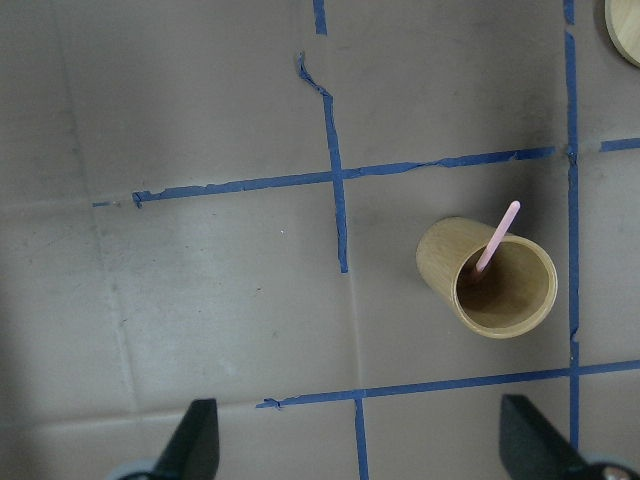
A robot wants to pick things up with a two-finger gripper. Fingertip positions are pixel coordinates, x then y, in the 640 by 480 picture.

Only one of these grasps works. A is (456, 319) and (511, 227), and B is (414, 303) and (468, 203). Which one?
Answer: A

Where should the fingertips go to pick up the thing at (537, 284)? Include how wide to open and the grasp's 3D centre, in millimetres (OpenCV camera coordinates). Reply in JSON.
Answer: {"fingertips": [[449, 315], [517, 229]], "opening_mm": 90, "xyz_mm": [130, 30, 383]}

